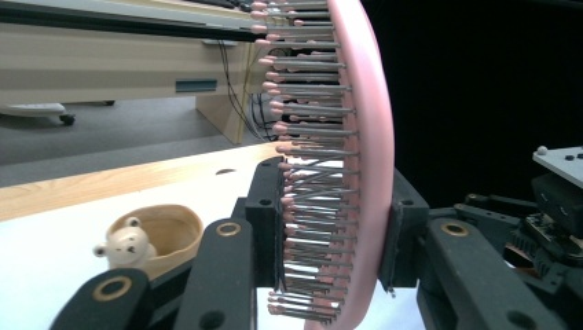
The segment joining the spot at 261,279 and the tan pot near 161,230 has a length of 9.5 in.
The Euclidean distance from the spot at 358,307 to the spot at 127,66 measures 57.6 in.
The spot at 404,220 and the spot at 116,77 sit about 58.0 in from each other.
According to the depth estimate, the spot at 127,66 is 49.9 in from the camera.
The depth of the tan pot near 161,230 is 11.5 in.
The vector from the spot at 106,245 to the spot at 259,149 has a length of 16.2 in.
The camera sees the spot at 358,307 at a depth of 3.4 in.
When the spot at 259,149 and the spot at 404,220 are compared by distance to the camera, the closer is the spot at 404,220.
